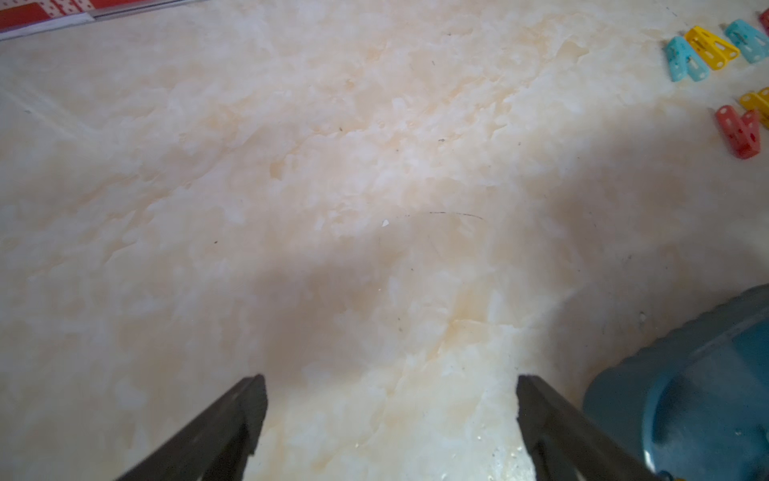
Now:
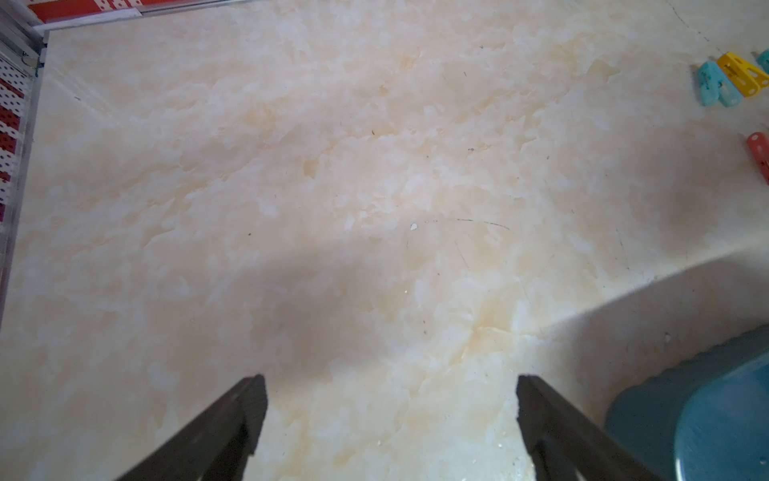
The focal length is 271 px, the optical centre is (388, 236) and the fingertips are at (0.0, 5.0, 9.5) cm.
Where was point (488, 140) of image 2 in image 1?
[458, 130]
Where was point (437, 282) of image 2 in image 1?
[411, 278]
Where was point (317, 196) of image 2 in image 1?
[285, 198]
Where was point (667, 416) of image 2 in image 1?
[641, 396]
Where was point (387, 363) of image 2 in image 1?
[362, 364]
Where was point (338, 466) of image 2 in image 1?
[315, 472]
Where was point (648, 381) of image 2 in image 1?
[624, 361]
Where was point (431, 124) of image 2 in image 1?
[401, 116]
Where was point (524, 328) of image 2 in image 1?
[500, 318]
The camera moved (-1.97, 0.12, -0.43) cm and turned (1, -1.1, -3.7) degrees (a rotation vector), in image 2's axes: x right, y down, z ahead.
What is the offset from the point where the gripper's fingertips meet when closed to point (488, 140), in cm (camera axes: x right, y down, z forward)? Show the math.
Same point in image 1: (458, 130)
Lens distortion: small
With the camera's turn undone = (458, 130) rotated by (-1, 1.1, 3.7) degrees = (470, 140)
Parallax in x = 470 - 488 = -18 px
Pixels from centre = 470 - 388 = 82 px
Depth = (focal length * move right - pixels from centre * move ahead) / parallax = (271 * (-1.97) - 82 * (-0.43)) / (-18) = (-533.87 - (-35.26)) / (-18) = -498.61 / (-18) = 27.7 cm
Right of the camera ~ 10.2 cm
Down from the camera ~ -9.2 cm
Offset = (right, down, depth) - fingertips = (10.2, -9.2, 27.7) - (0.0, 5.0, 9.5) = (10.2, -14.2, 18.2) cm
If I closed now, would that point be between the fingertips? no
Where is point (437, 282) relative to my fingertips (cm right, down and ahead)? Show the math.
Same point in image 1: (411, 278)
Lens distortion: small
With the camera's turn undone = (411, 278) rotated by (-1, 1.1, 3.7) degrees = (413, 285)
Parallax in x = 413 - 437 = -24 px
Pixels from centre = 413 - 388 = 25 px
Depth = (focal length * move right - pixels from centre * move ahead) / parallax = (271 * (-1.97) - 25 * (-0.43)) / (-24) = (-533.87 - (-10.75)) / (-24) = -523.12 / (-24) = 21.8 cm
Right of the camera ~ 4.0 cm
Down from the camera ~ 3.5 cm
Offset = (right, down, depth) - fingertips = (4.0, 3.5, 21.8) - (0.0, 5.0, 9.5) = (4.0, -1.5, 12.3) cm
If I closed now, would that point be between the fingertips? no
